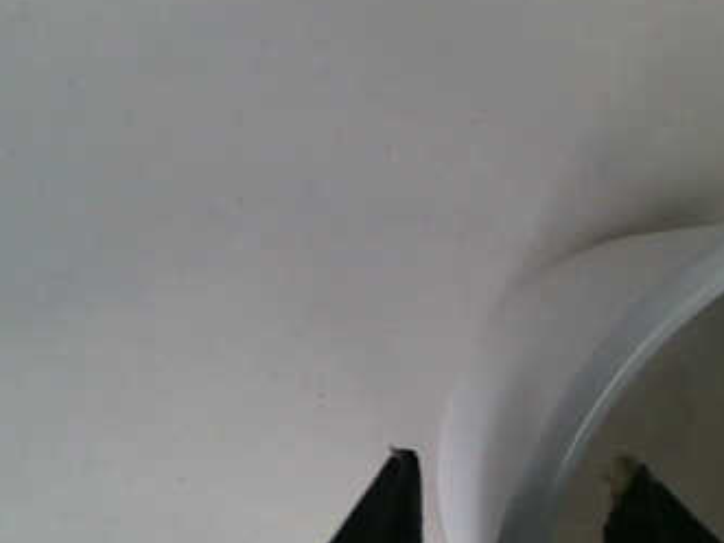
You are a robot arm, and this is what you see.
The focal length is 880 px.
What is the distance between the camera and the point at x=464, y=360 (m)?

0.168 m.

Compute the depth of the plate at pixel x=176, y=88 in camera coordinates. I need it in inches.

6.7 in.

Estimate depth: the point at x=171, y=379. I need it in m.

0.168 m.

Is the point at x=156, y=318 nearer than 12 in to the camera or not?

Yes.

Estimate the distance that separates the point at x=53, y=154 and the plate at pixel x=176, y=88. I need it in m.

0.026 m.

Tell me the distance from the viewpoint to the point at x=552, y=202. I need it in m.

0.168 m.

